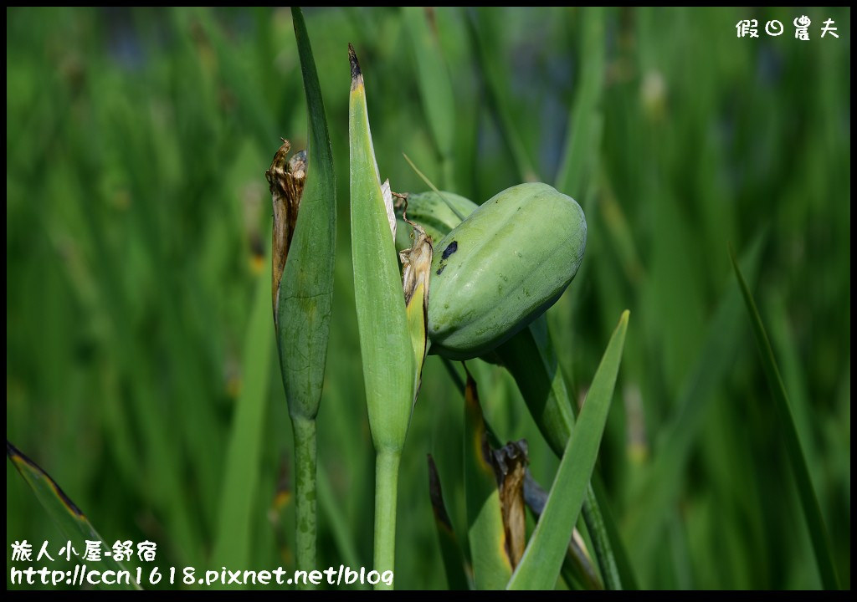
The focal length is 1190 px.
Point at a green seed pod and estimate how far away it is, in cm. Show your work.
Pixel: (502, 269)
Edges: (432, 351), (566, 196)
Size in pixels = sqrt((566 - 432)^2 + (351 - 196)^2) = 205 px
Real size ≈ 5.5 cm
Distance = focal length * real size / size in pixels = 1190 * 5.5 / 205 = 31.9 cm
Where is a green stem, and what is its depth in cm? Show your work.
Pixel: (305, 493)
Edges: (301, 416), (305, 588)
Size in pixels = sqrt((305 - 301)^2 + (588 - 416)^2) = 172 px
Real size ≈ 4.6 cm
Distance = focal length * real size / size in pixels = 1190 * 4.6 / 172 = 31.8 cm
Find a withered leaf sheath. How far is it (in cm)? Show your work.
Pixel: (284, 208)
Edges: (275, 323), (289, 143)
Size in pixels = sqrt((289 - 275)^2 + (323 - 143)^2) = 181 px
Real size ≈ 4.9 cm
Distance = focal length * real size / size in pixels = 1190 * 4.9 / 181 = 32.2 cm
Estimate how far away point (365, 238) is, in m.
0.31
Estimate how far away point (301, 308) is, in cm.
31.6
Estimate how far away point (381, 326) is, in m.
0.31
